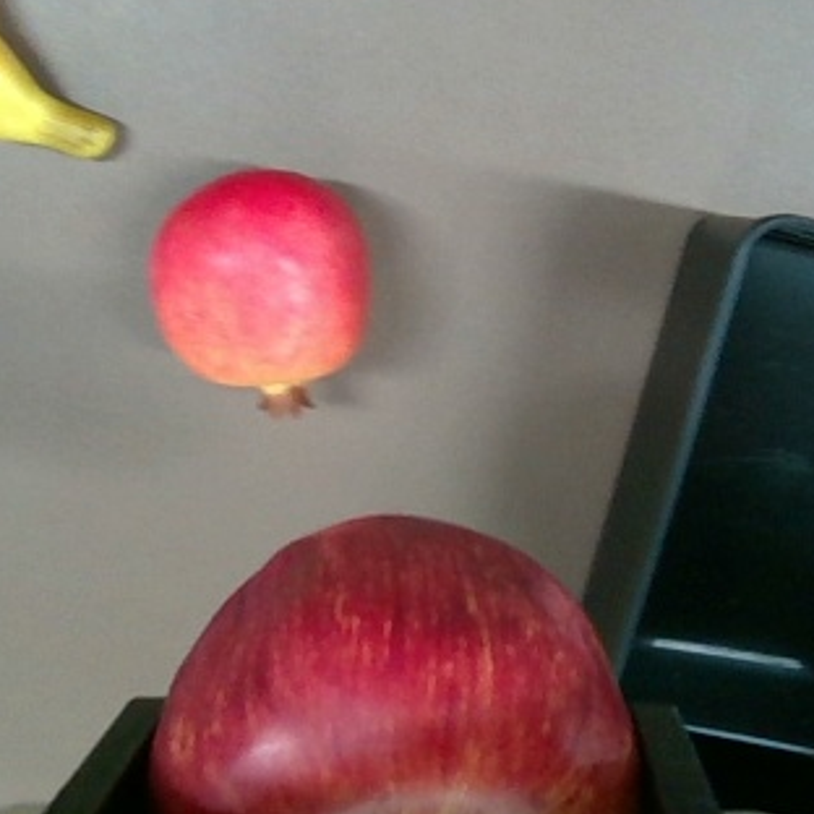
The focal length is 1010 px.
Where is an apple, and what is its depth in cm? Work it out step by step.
Position in the image: (395, 776)
Edge pixels: (152, 763), (637, 763)
Apparent size = 637 - 152 = 485 px
True size ≈ 6.4 cm
Depth = focal length × true size / apparent size = 1010 × 6.4 / 485 = 13.3 cm
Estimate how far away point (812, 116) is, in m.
0.379
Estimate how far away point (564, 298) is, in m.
0.400
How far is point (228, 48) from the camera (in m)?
0.375
